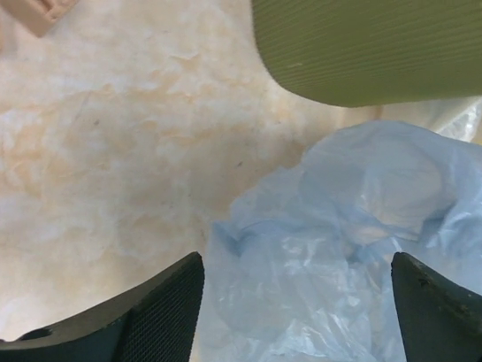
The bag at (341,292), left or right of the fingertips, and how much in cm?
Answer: right by 2.1
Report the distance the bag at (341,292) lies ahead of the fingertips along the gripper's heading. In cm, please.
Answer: 0.8
